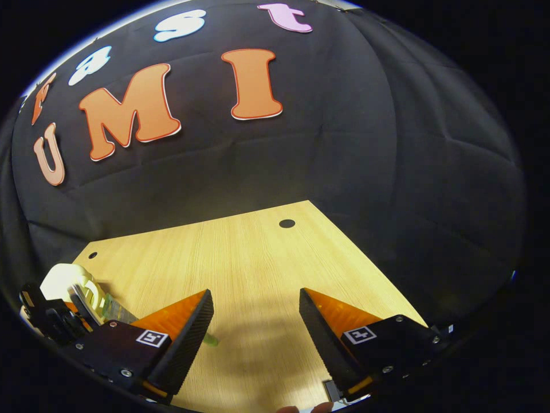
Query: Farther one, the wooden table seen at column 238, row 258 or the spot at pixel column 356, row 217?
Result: the spot at pixel column 356, row 217
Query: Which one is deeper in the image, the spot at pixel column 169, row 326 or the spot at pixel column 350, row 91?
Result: the spot at pixel column 350, row 91
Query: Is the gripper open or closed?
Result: It's open.
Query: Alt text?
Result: A robotic gripper over a light wooden table, with big cut-out letters on a black cloth behind it.
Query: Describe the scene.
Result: A wide fisheye view looks over a light wooden table in front of a black cloth backdrop. Large colourful letters are fixed to the cloth, and a gripper with black and orange fingers reaches in from the bottom. A pale, partly see-through object sits at the left side of the table.
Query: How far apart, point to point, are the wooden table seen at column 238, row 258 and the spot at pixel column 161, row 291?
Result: around 0.235 m
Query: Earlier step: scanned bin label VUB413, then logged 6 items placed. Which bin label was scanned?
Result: VUB413
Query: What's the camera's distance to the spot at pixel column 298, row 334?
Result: around 0.257 m
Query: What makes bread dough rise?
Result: Gas from the yeast
